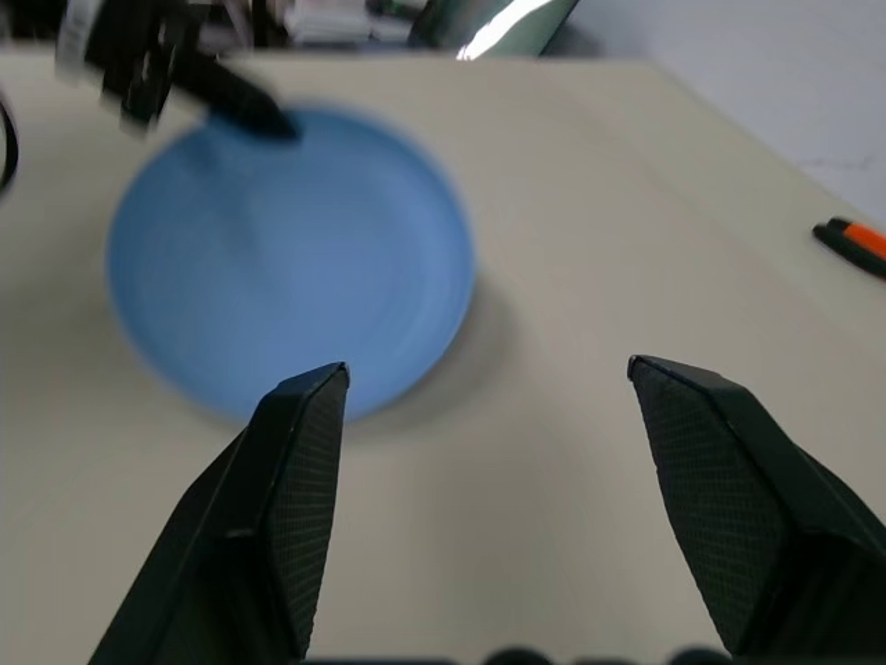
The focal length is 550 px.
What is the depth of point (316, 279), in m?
0.303
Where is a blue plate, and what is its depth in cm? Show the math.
Pixel: (291, 256)
Edges: (107, 263), (475, 263)
Span in the image = 475 - 107 = 368 px
Real span ≈ 18.4 cm
Depth = focal length × real span / span in the image = 550 × 18.4 / 368 = 27.5 cm
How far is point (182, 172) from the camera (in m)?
0.288
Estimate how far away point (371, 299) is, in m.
0.303
